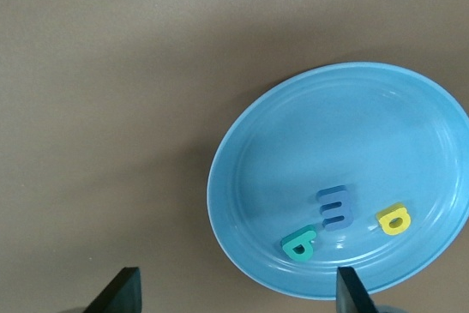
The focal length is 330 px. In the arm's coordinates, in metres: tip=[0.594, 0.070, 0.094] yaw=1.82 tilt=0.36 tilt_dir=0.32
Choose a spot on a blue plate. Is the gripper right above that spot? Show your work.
Blue plate: pixel (375, 131)
Spot straight below the gripper: (242, 180)
Offset right in the picture ~ 0.097 m
Offset up in the picture ~ 0.033 m
Picture right, in the arm's axes = (cos(yaw), sin(yaw)) = (cos(1.82), sin(1.82)) = (-0.247, 0.969)
Picture up, in the arm's axes = (-sin(yaw), cos(yaw)) = (-0.969, -0.247)
Move = offset right * picture right + offset up * picture up = 0.097 * (-0.247, 0.969) + 0.033 * (-0.969, -0.247) = (-0.056, 0.086) m
New position = tip + move = (0.594, 0.070) + (-0.056, 0.086) = (0.538, 0.156) m
Distance to move = sqrt((-0.056)**2 + 0.086**2) = 0.103 m
Lined up (within 0.02 m)? 0.103 >= 0.02, so no
